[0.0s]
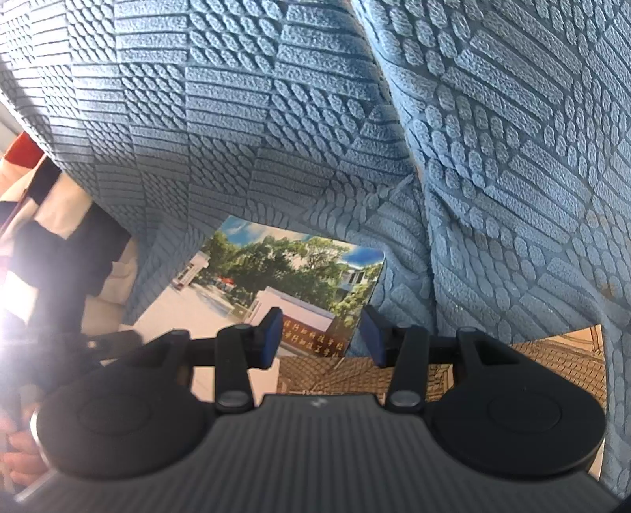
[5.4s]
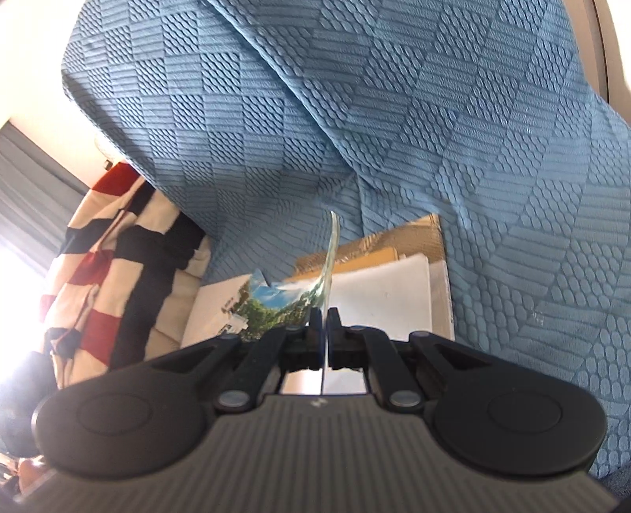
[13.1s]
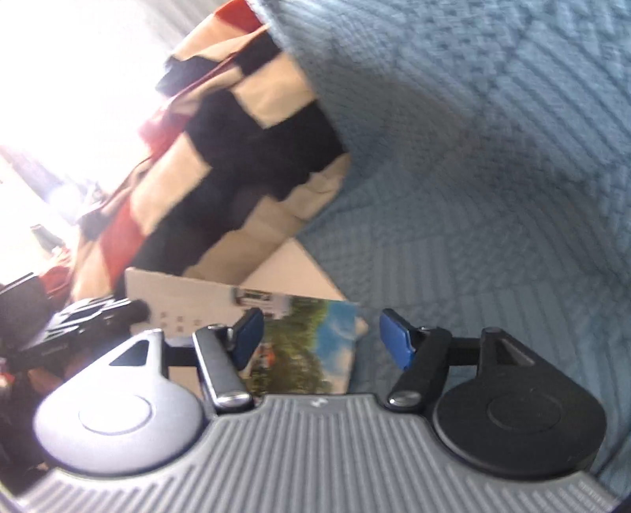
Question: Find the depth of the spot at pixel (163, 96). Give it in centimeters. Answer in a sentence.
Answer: The spot at pixel (163, 96) sits 40.9 centimetres from the camera.

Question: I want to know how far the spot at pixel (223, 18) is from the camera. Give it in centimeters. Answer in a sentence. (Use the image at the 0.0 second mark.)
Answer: In camera coordinates, the spot at pixel (223, 18) has a depth of 11.9 centimetres.

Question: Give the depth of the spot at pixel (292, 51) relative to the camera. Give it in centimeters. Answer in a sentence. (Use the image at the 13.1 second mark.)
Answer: The spot at pixel (292, 51) has a depth from the camera of 23.7 centimetres.

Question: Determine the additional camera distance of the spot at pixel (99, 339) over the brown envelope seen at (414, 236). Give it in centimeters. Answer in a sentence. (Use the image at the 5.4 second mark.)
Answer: The depth of the spot at pixel (99, 339) minus the depth of the brown envelope seen at (414, 236) comes out to 10.6 centimetres.

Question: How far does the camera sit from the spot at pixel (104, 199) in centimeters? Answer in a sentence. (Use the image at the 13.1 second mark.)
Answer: The spot at pixel (104, 199) is at a depth of 37.2 centimetres.

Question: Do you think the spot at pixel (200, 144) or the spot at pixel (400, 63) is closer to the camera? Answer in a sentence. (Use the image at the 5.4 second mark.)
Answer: Of the spot at pixel (200, 144) and the spot at pixel (400, 63), the shallower in depth is the spot at pixel (400, 63).

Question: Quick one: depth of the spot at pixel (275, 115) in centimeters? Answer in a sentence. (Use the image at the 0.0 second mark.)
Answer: The spot at pixel (275, 115) lies at roughly 17.6 centimetres from the camera.

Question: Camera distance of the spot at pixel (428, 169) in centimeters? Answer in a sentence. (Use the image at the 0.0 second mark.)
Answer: Seen from the camera, the spot at pixel (428, 169) lies at a depth of 15.4 centimetres.

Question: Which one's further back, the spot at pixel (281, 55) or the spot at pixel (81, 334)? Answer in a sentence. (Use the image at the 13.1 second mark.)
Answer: Measured from the camera, the farther of the spot at pixel (281, 55) and the spot at pixel (81, 334) is the spot at pixel (281, 55).

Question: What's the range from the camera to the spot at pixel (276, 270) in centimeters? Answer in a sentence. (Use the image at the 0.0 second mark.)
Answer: Measured from the camera, the spot at pixel (276, 270) is 21.5 centimetres away.

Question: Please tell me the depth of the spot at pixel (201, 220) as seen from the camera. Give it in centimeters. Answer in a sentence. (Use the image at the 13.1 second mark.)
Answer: Judging by eye, the spot at pixel (201, 220) is 30.3 centimetres from the camera.

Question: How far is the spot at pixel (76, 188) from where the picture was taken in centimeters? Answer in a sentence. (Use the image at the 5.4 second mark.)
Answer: The spot at pixel (76, 188) appears at a camera distance of 249.9 centimetres.

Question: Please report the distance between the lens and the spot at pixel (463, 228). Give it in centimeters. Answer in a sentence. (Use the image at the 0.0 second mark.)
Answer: The estimated depth of the spot at pixel (463, 228) from the camera is 15.5 centimetres.

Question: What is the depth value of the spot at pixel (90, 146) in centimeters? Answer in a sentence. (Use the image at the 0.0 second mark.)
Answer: Judging by eye, the spot at pixel (90, 146) is 22.0 centimetres from the camera.

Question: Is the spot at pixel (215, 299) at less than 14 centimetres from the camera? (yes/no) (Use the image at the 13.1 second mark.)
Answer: No

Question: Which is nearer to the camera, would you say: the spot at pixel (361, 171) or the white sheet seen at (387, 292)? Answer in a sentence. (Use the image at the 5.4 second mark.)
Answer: Between the spot at pixel (361, 171) and the white sheet seen at (387, 292), the lens is nearest to the white sheet seen at (387, 292).

